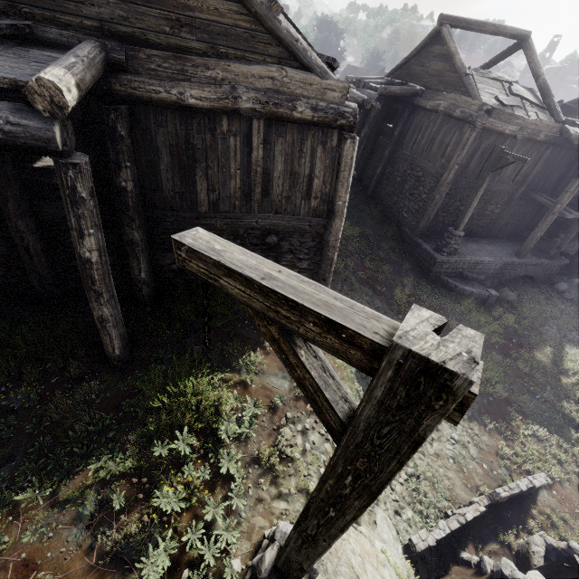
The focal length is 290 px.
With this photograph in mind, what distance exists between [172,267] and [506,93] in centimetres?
1622

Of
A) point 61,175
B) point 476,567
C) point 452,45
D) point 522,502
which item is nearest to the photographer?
point 61,175

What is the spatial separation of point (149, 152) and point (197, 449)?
5.78m

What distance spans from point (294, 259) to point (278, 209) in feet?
4.97

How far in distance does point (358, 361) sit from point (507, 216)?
19.7 metres

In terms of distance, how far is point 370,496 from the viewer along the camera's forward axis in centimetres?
154

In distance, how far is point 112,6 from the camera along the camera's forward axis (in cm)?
464

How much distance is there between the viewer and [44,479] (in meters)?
4.36

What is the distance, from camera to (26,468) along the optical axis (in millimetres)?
4371

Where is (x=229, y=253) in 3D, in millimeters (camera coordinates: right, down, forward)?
(-316, -188, 1521)

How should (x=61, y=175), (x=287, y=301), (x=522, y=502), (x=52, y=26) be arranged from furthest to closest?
(x=522, y=502) > (x=52, y=26) > (x=61, y=175) > (x=287, y=301)

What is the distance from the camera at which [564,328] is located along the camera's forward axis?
13969 mm

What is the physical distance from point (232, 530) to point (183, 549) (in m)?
0.67

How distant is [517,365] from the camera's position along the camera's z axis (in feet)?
38.3

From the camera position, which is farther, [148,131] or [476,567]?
[476,567]

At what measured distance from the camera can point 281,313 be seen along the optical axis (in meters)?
1.38

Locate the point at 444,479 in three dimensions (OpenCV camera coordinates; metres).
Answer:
(4.17, 5.10, 7.79)

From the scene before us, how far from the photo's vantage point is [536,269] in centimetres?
1533

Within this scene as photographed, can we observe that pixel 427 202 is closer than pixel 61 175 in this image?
No

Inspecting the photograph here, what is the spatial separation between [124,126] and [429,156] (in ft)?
46.3

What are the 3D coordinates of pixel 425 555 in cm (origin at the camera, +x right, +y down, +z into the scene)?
(296, 578, 630)

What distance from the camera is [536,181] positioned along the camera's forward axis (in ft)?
49.9

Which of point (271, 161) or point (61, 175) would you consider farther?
point (271, 161)
